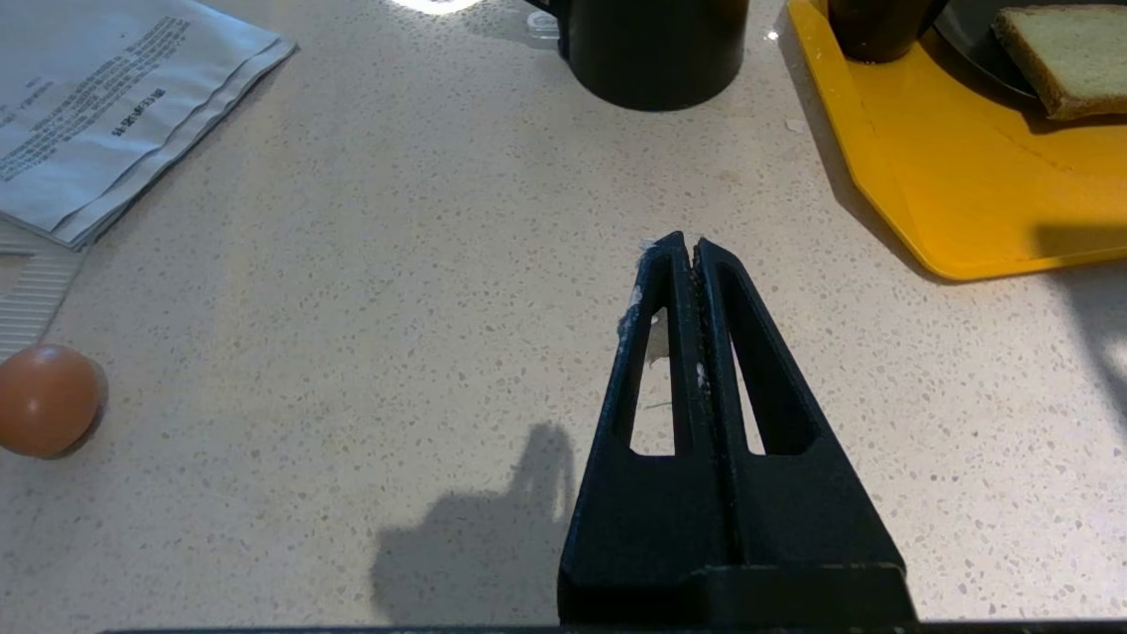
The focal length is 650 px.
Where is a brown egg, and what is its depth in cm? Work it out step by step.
Position in the image: (44, 399)
Endpoints: (52, 344), (52, 459)
Size in the image = 459 - 344 = 115 px
True size ≈ 5.9 cm
Depth = focal length · true size / size in the image = 650 · 5.9 / 115 = 33.3 cm
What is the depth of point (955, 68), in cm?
48.5
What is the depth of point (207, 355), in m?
0.370
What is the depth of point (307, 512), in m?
0.327
